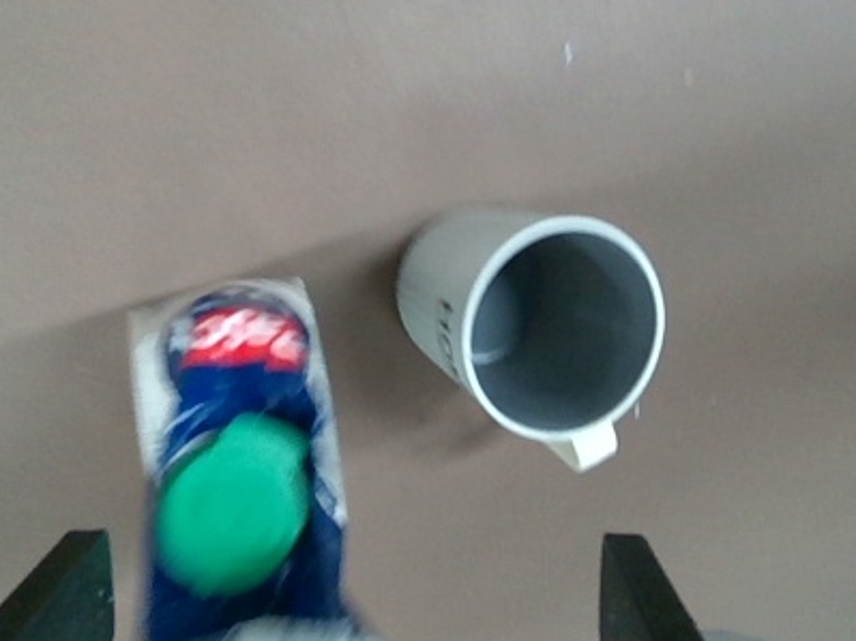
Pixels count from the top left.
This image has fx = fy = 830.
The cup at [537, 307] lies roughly 0.25 metres from the fingertips.
